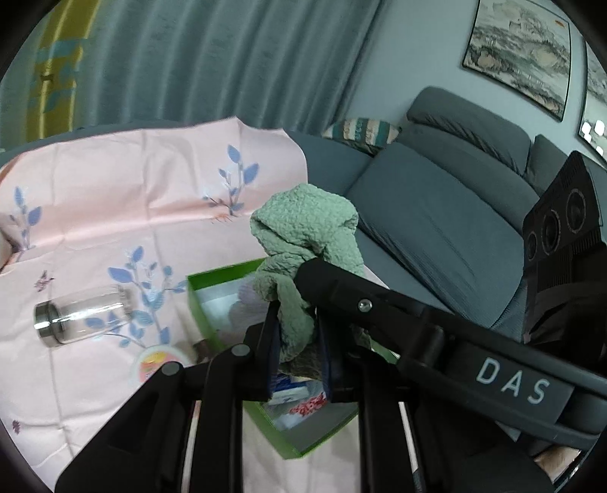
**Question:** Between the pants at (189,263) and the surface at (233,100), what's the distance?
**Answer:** This photo doesn't show any pants.

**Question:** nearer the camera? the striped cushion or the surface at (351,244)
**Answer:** The closer one is the surface at (351,244).

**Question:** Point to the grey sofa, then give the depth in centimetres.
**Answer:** (436,212), 62.2 cm

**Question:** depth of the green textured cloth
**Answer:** About 10.9 cm from the camera.

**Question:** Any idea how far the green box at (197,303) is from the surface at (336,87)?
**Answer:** Looks like 127.3 cm.

